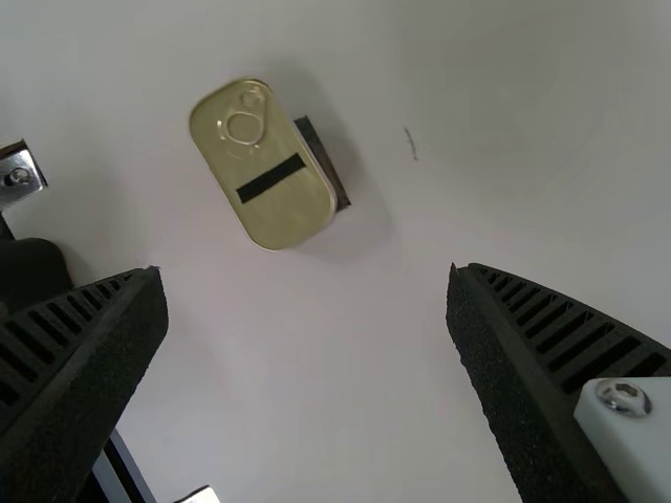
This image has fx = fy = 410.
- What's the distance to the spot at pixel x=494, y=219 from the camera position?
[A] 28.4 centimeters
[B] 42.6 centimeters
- [A]
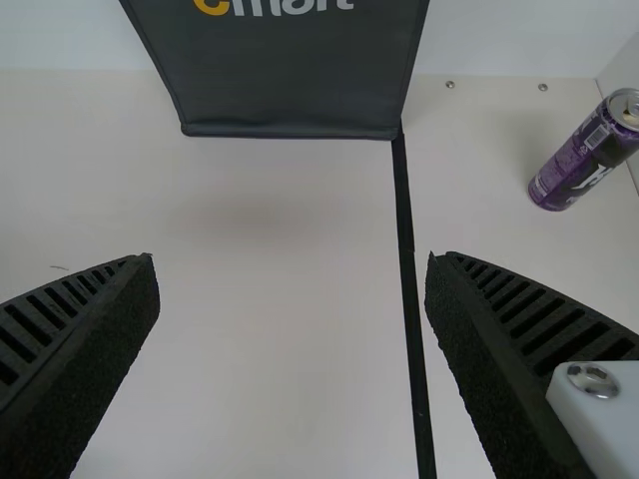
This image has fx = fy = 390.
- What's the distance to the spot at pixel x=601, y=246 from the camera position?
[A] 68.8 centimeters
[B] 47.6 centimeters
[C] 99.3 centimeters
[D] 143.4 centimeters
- [B]
